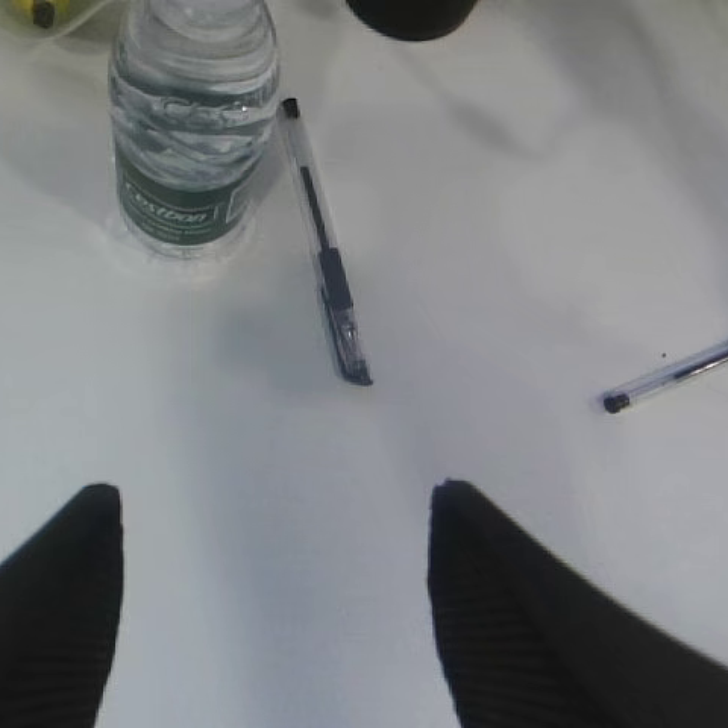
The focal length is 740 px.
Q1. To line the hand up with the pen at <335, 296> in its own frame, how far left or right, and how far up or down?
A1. right 3.0 cm, down 3.5 cm

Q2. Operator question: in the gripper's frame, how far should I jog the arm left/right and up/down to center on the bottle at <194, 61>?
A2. left 2.5 cm, up 7.0 cm

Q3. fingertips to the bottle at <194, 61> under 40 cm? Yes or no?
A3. yes

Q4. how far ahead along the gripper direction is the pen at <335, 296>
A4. approx. 23.6 cm

